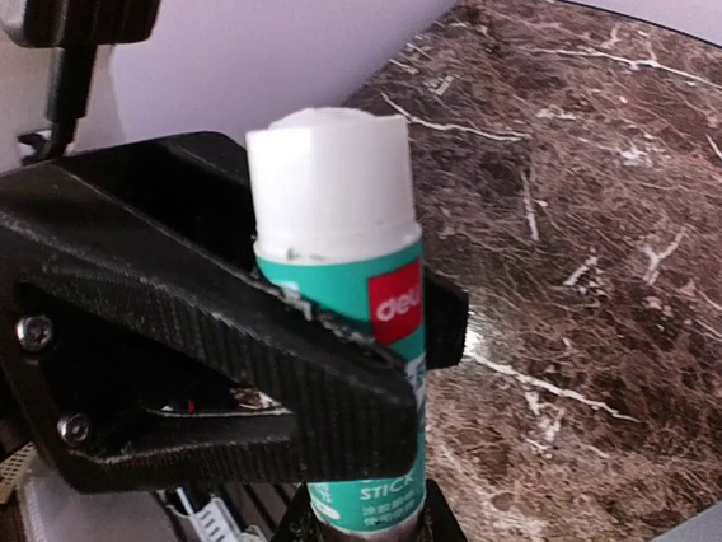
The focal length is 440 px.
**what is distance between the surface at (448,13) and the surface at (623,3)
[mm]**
About 286 mm, straight-line.

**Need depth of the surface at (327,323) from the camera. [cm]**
Roughly 5.0 cm.

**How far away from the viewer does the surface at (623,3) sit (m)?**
I'd estimate 0.465 m.

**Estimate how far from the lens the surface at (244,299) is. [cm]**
Maybe 5.1 cm.

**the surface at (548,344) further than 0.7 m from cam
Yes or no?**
No

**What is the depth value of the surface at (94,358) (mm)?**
That's 70 mm.

